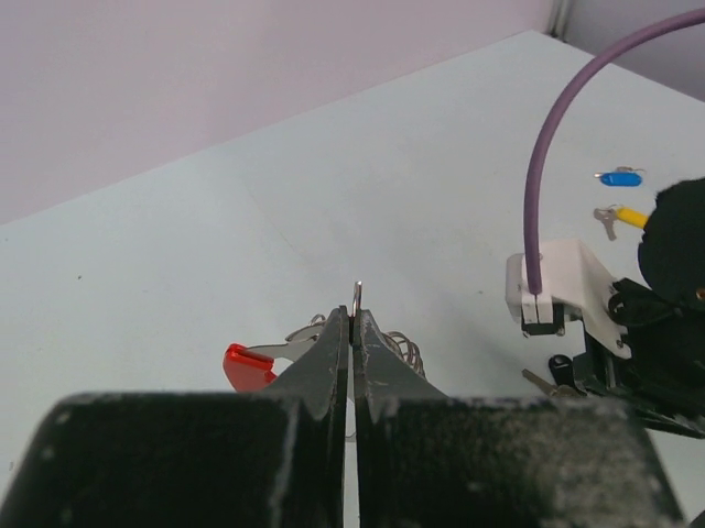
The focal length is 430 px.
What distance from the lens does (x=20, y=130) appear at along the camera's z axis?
0.56 metres

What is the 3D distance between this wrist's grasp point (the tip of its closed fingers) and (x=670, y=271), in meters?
0.15

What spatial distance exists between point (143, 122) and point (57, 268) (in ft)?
0.78

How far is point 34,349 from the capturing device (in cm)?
47.5

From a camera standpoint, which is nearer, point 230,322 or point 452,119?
point 230,322

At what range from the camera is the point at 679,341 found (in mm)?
237

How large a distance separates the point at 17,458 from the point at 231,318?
22.9 cm

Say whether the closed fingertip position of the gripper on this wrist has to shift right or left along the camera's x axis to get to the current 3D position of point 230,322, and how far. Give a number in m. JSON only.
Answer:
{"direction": "left", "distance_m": 0.138}

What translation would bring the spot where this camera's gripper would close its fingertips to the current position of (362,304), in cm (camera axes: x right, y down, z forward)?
(0.9, 2.3, 32.9)

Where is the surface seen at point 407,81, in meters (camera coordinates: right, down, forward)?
(0.092, -0.336, 0.776)

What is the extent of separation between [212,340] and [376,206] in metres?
0.27

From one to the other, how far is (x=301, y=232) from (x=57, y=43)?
0.37 m

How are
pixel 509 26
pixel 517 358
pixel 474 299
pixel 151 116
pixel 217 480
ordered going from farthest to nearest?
1. pixel 509 26
2. pixel 151 116
3. pixel 474 299
4. pixel 517 358
5. pixel 217 480

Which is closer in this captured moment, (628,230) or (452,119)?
(628,230)

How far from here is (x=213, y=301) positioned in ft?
1.63

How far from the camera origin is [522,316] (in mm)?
255

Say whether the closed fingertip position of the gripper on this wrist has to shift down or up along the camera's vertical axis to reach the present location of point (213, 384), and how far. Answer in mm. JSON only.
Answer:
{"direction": "down", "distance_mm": 100}

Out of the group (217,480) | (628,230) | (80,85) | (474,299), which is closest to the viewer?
(217,480)

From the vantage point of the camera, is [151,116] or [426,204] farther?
[151,116]

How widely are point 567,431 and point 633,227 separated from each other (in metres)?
0.58

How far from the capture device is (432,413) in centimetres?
3.4

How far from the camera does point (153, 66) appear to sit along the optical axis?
58.1 cm

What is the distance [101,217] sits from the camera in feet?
2.00

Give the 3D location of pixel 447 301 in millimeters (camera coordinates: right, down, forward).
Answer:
(99, 38, 468)

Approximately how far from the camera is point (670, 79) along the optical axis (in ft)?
2.46

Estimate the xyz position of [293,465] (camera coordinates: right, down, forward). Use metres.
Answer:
(-0.006, 0.018, 0.039)

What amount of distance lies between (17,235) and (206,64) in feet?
1.18
